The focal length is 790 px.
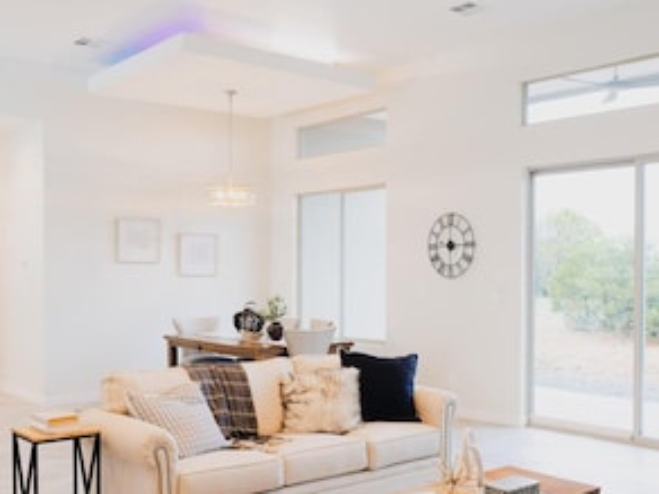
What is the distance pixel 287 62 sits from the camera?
7287 mm

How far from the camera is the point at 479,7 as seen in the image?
250 inches

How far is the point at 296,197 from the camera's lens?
965cm

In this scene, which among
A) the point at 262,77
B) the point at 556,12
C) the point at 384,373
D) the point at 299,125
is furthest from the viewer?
the point at 299,125

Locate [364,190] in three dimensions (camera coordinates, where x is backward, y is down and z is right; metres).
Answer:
(-8.80, -0.62, 0.41)

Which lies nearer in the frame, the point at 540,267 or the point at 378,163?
the point at 540,267

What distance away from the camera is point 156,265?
924cm

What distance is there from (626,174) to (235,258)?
5.12 meters

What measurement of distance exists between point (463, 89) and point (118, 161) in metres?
3.90

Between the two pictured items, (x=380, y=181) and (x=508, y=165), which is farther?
(x=380, y=181)

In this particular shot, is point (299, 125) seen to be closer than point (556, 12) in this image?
No

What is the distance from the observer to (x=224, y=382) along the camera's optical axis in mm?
4304

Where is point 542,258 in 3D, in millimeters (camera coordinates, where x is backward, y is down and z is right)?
(-6794, 98, 1888)

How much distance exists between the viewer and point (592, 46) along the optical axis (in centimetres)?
631

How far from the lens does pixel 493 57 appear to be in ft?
23.4

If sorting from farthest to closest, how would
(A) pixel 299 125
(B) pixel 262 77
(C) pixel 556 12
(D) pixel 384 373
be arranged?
(A) pixel 299 125, (B) pixel 262 77, (C) pixel 556 12, (D) pixel 384 373

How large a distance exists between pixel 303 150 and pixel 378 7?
335cm

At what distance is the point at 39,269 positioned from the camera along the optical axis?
855 centimetres

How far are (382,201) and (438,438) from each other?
4.55 metres

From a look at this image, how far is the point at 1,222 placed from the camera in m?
9.57

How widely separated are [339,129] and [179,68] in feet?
7.89

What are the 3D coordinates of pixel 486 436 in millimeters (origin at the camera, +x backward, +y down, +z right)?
(-6386, 1575, 1310)

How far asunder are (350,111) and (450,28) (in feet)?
6.97
